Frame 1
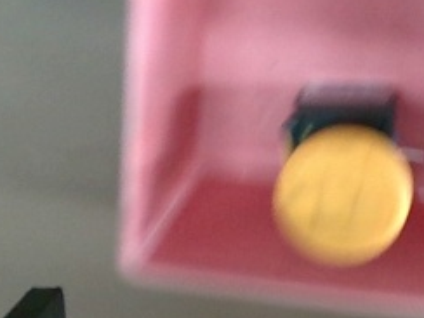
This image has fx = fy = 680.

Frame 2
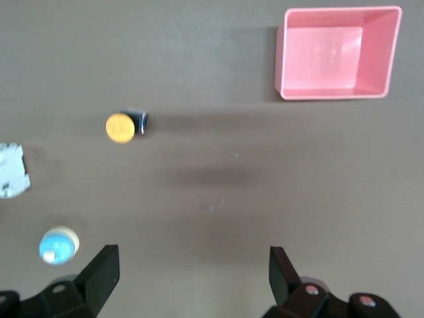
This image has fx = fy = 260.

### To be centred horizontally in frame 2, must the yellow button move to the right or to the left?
Right

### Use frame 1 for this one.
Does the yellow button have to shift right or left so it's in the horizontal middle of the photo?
Left

